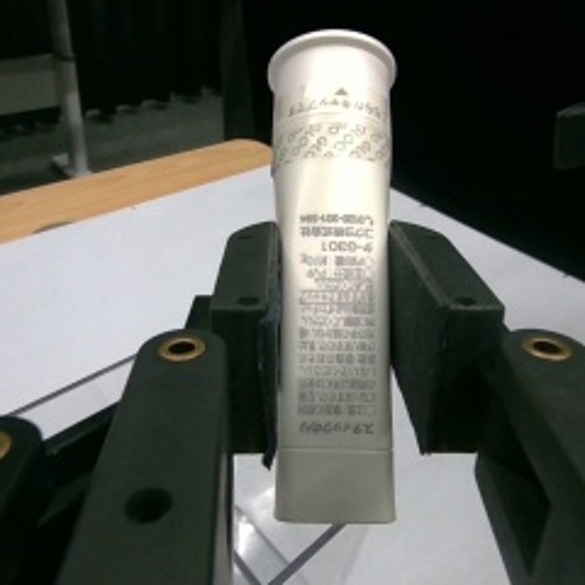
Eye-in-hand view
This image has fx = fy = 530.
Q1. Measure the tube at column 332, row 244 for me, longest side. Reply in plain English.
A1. I'd say 8 cm.

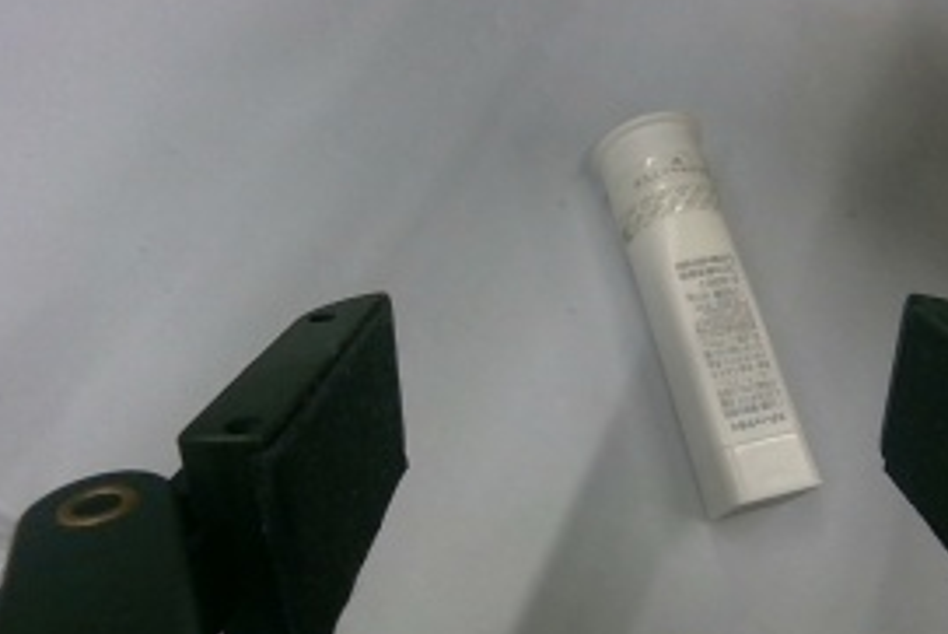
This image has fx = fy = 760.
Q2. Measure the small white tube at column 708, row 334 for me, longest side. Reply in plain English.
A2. I'd say 9 cm.

